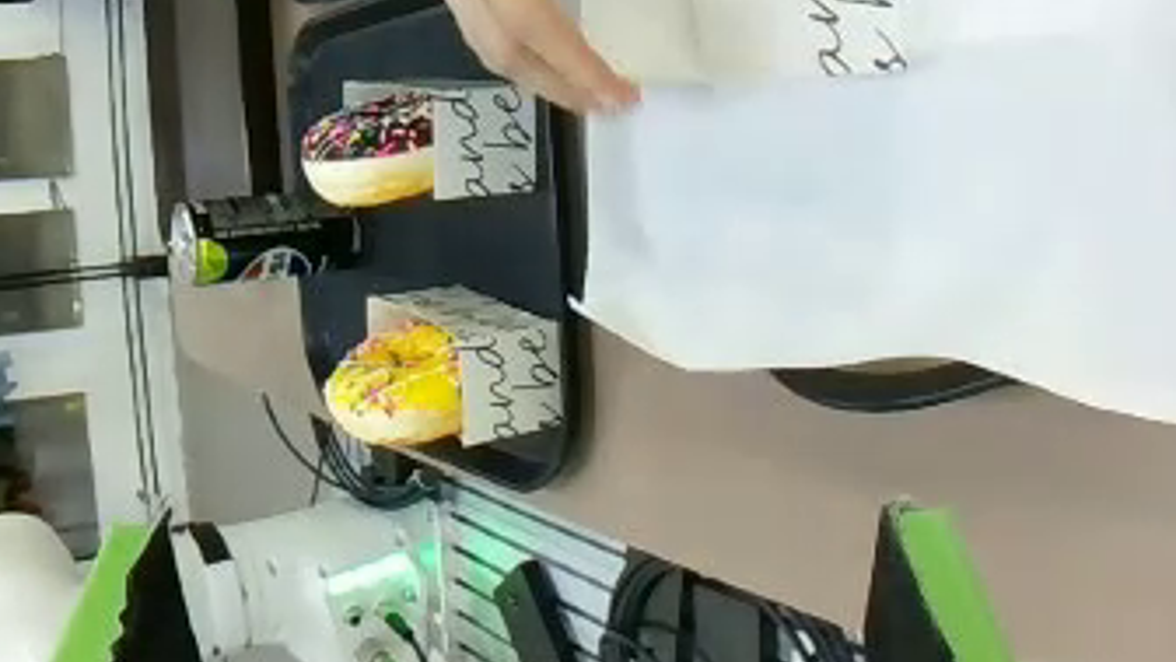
Prompt: The yellow donut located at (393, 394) would linger in the frame longest under a pan in which direction, right or left?
Response: left

Prompt: Would the yellow donut be in the half of this photo touching the neighbouring image if the neighbour went on the right?
Response: no

